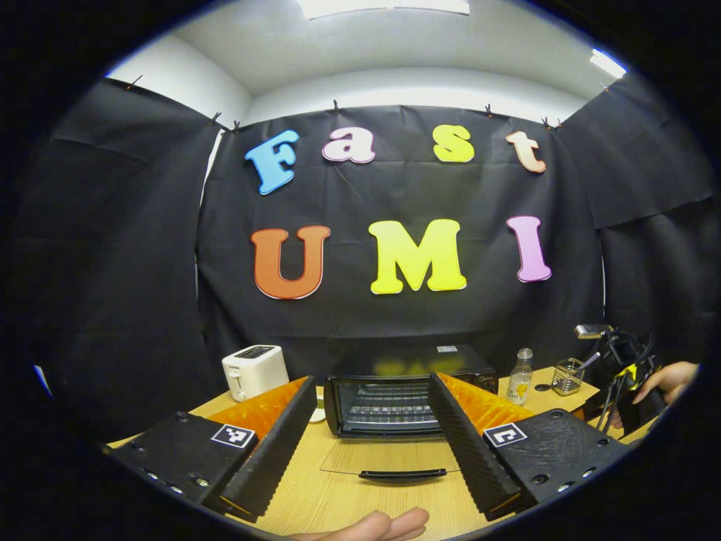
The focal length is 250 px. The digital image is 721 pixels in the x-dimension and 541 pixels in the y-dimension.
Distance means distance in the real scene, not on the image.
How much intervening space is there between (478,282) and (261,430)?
79.8 centimetres

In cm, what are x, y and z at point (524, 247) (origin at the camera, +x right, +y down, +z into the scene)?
(58.7, -9.8, 71.6)

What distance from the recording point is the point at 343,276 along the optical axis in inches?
31.68

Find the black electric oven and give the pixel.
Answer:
(393, 394)

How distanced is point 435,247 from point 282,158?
75.4 centimetres

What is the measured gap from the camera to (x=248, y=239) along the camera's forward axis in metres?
0.842

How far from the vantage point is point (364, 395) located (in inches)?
21.23

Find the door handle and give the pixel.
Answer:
(402,476)

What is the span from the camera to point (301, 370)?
77.7 cm

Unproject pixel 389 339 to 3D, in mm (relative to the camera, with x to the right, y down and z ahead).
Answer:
(93, 254, 750)

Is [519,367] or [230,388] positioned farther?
[230,388]

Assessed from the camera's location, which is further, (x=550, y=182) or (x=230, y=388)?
(x=550, y=182)

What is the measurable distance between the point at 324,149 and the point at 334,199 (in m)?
0.275

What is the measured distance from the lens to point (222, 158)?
851 mm

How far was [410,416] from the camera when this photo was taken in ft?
1.388

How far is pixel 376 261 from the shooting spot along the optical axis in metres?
0.804

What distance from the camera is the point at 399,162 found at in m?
0.836

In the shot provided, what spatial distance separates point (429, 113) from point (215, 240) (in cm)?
110.2

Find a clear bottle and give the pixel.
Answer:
(519, 377)

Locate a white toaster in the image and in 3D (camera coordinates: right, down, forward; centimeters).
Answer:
[255,371], at (-27.2, 28.9, 52.2)

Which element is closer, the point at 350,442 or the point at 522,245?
the point at 350,442
